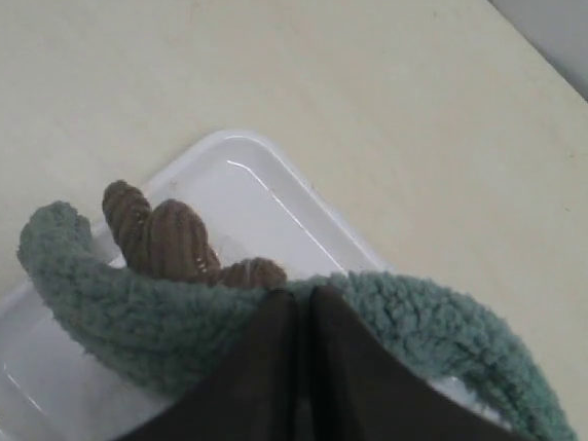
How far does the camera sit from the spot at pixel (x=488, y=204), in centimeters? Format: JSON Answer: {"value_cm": 34.0}
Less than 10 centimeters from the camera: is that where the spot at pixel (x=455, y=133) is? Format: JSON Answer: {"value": false}
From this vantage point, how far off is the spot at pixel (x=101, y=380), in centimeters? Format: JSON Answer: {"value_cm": 24.7}
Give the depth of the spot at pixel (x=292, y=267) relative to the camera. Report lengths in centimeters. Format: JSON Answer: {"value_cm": 28.7}
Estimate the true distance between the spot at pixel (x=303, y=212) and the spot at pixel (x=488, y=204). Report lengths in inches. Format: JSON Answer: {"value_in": 5.2}
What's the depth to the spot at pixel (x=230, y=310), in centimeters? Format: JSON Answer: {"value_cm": 11.9}
